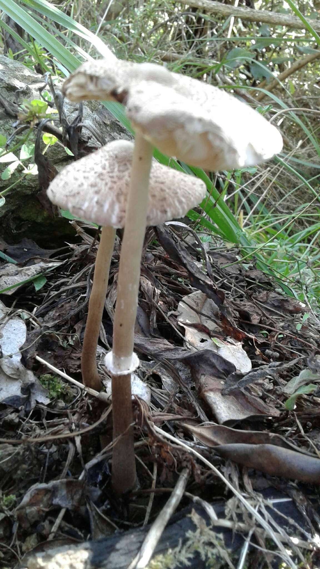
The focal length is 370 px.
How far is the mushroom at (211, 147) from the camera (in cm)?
13.5
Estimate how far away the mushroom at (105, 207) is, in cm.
16.4
